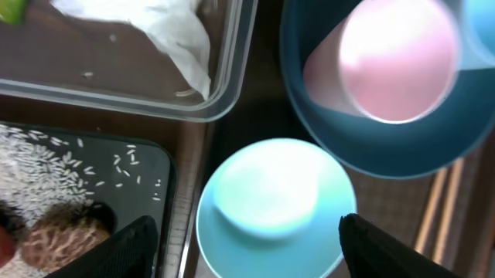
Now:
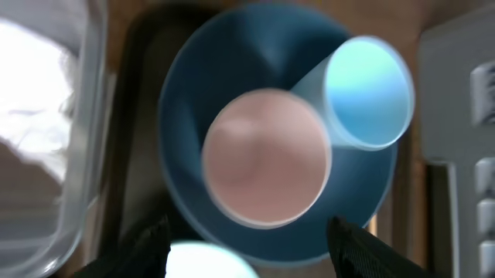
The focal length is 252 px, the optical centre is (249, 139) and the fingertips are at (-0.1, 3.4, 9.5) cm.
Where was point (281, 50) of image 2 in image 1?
out of view
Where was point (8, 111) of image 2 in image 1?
[144, 8]
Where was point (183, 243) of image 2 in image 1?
[287, 140]
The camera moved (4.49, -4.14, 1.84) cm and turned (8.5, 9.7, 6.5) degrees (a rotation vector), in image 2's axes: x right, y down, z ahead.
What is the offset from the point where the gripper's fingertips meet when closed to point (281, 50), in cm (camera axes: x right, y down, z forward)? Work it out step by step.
Match in image 1: out of view, so can't triangulate
Estimated depth ≈ 23.2 cm
Right of the camera = (x - centre x) · depth / focal length = (281 - 249) · 23.2 / 252 = 2.9 cm
Down from the camera = (y - centre y) · depth / focal length = (50 - 139) · 23.2 / 252 = -8.2 cm
From the fingertips = (right, down, depth) - fingertips = (2.9, -8.2, 23.2) - (-0.1, 3.4, 9.5) = (3.0, -11.6, 13.7) cm
If I closed now, would that point be between the fingertips? no
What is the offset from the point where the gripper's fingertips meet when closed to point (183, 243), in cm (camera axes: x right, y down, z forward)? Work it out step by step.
Match in image 1: (287, 140)
Lens distortion: small
With the camera's turn undone = (287, 140) rotated by (-8.5, -9.7, -6.5) degrees = (246, 176)
Parallax in y = 176 - 243 = -67 px
Pixels from centre = 176 - 139 = 37 px
Depth = (focal length · move down - pixels from centre · move ahead) / parallax = (252 · (-4.14) - 37 · 1.84) / (-67) = (-1043.28 - 68.08) / (-67) = -1111.36 / (-67) = 16.6 cm
Right of the camera = (x - centre x) · depth / focal length = (183 - 249) · 16.6 / 252 = -4.3 cm
Down from the camera = (y - centre y) · depth / focal length = (243 - 139) · 16.6 / 252 = 6.9 cm
From the fingertips = (right, down, depth) - fingertips = (-4.3, 6.9, 16.6) - (-0.1, 3.4, 9.5) = (-4.2, 3.5, 7.1) cm
If I closed now, would that point be between the fingertips? no
